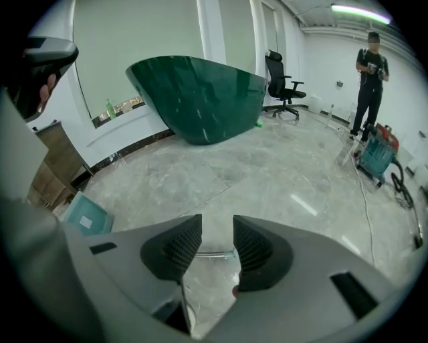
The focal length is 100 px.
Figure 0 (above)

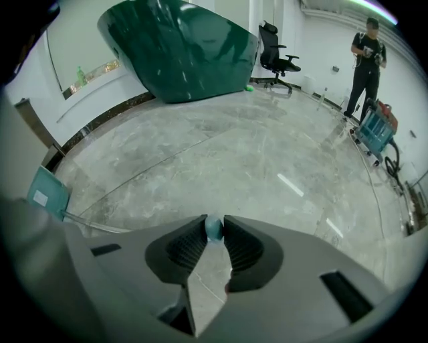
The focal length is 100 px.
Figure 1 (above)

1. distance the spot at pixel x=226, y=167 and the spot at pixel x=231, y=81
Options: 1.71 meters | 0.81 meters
0.81 meters
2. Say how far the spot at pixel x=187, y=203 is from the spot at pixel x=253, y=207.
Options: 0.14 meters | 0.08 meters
0.14 meters
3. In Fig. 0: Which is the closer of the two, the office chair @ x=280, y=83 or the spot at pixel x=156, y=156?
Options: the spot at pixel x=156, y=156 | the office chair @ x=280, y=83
the spot at pixel x=156, y=156
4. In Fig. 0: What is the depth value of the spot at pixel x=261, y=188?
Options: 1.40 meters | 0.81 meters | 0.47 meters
0.47 meters
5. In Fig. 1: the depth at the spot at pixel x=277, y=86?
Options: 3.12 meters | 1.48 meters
1.48 meters
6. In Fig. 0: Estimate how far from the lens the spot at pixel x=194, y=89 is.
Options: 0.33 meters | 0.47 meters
0.47 meters
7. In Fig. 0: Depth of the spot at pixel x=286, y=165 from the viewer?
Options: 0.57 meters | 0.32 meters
0.57 meters
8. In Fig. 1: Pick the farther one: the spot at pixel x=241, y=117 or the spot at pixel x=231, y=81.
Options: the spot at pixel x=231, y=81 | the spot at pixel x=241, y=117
the spot at pixel x=231, y=81
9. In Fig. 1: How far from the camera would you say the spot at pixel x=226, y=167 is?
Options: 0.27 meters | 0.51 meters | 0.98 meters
0.27 meters
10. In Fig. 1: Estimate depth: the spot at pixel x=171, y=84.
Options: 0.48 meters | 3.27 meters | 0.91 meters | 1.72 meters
0.48 meters
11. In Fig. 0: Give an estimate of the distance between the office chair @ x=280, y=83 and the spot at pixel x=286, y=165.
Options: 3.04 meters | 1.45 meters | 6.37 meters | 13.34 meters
1.45 meters
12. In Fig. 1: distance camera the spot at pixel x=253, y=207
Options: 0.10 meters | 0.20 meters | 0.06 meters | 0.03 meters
0.20 meters
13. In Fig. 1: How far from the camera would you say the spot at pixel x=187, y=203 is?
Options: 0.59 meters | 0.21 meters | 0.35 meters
0.21 meters
